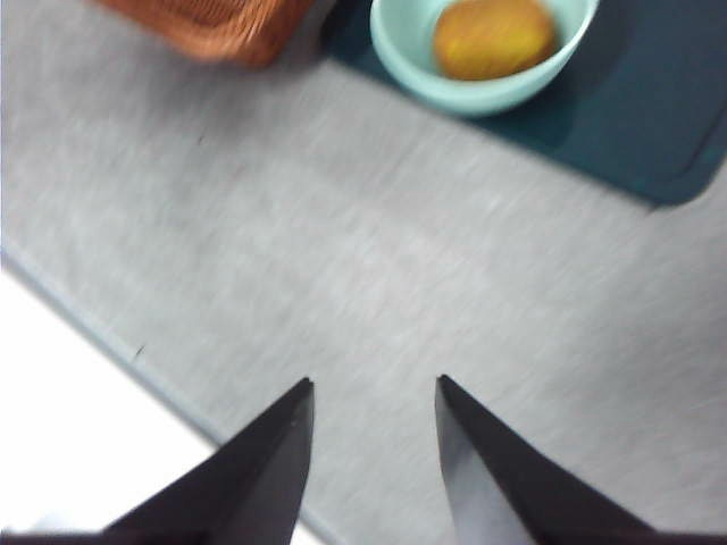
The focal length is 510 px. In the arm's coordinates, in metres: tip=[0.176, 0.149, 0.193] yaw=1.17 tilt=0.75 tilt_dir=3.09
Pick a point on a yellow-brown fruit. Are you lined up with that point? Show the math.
Yellow-brown fruit: at (493, 40)
Spot straight below the gripper: (466, 422)
Offset right in the picture ≈ 0.031 m
Offset up in the picture ≈ 0.200 m
Picture right, in the arm's axes = (cos(yaw), sin(yaw)) = (cos(1.17), sin(1.17)) = (0.390, 0.921)
Picture up, in the arm's axes = (-sin(yaw), cos(yaw)) = (-0.921, 0.390)
Move = offset right × picture right + offset up × picture up = 0.031 × (0.390, 0.921) + 0.200 × (-0.921, 0.390) = (-0.172, 0.107) m
New position = tip + move = (0.176, 0.149) + (-0.172, 0.107) = (0.004, 0.256) m
Distance to move = √((-0.172)² + 0.107²) = 0.203 m
Lined up (within 0.02 m)? 0.203 ≥ 0.02, so no
